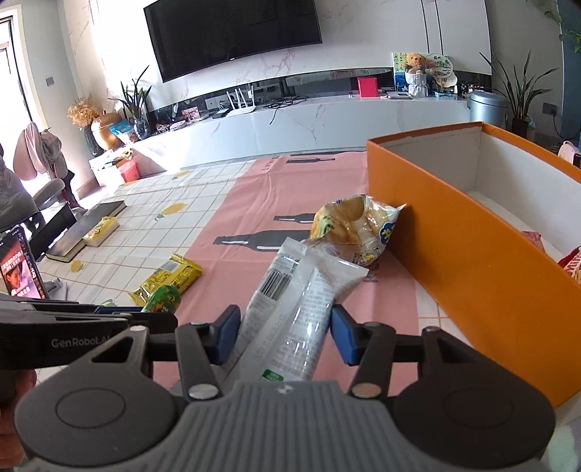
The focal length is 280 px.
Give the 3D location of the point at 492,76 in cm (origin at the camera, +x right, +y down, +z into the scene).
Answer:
(143.3, -114.6, 133.3)

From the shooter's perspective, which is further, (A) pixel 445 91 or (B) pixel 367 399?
(A) pixel 445 91

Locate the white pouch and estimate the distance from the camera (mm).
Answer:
(294, 303), 145 mm

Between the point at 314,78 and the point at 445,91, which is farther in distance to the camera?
the point at 314,78

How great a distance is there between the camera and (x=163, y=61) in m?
1.65

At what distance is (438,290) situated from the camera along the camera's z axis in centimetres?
23.3

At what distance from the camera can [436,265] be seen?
0.743 feet

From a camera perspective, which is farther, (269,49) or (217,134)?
(217,134)

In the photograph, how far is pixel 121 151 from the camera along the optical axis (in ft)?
6.38

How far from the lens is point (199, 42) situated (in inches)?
60.78

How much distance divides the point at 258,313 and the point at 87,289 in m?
0.38

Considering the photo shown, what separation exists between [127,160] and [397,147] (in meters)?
2.30

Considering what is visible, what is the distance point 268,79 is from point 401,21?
104.2 cm

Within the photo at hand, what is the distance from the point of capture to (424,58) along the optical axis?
1.40 m

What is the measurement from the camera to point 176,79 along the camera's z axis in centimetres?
184.1

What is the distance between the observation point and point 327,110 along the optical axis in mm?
1603

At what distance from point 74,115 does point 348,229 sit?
2.83 metres

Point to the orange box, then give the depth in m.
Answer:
[475, 262], 0.175 m

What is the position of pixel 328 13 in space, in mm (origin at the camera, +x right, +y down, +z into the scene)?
(255, -1467, 1385)
